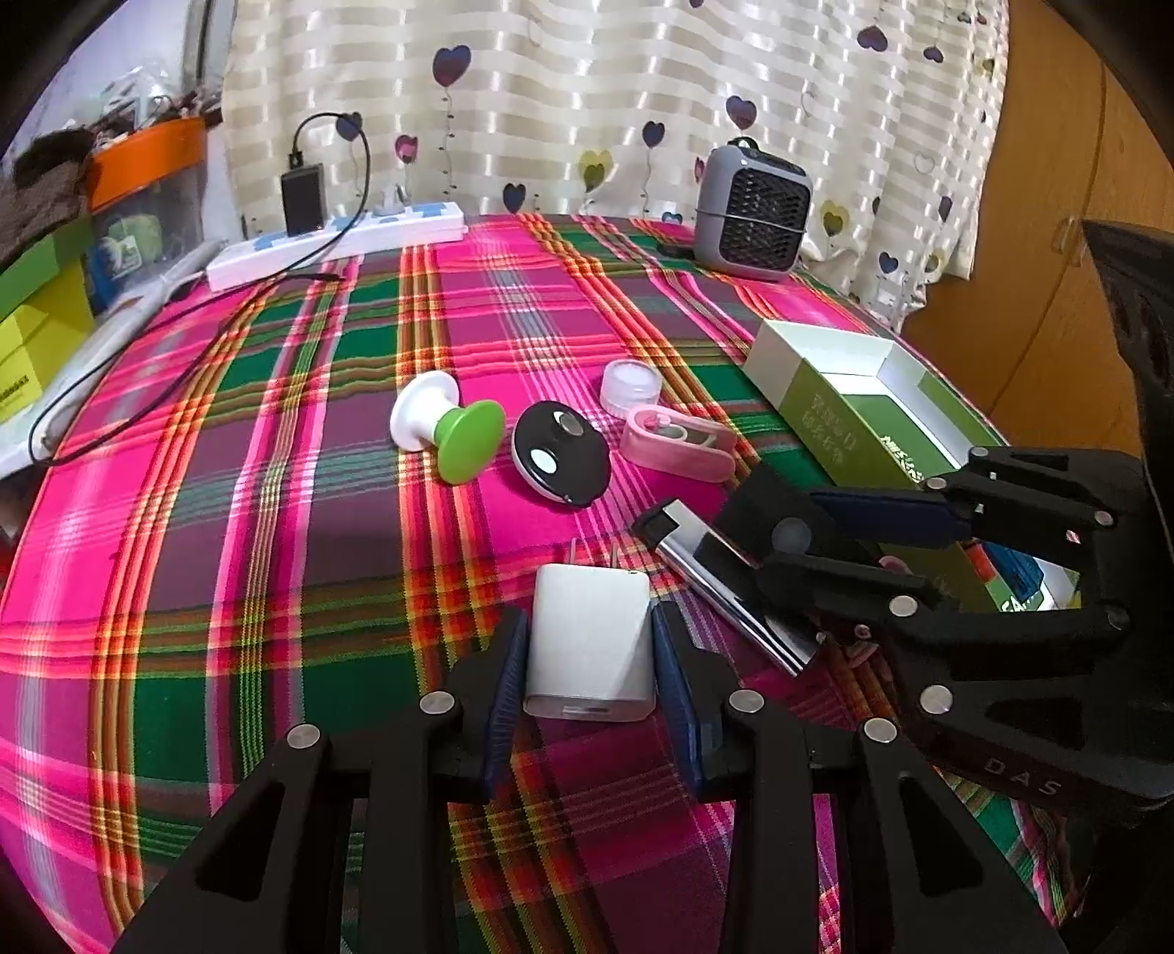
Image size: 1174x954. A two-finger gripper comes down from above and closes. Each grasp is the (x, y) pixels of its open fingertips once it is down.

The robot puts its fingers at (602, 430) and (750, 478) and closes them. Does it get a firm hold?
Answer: Yes

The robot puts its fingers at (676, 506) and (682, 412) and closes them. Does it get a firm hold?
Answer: Yes

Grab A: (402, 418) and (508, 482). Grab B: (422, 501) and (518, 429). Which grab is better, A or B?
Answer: A

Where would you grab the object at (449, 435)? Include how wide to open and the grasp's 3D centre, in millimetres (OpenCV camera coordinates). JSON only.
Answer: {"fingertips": [[372, 500], [498, 396]], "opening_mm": 74, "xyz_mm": [-56, -22, 168]}

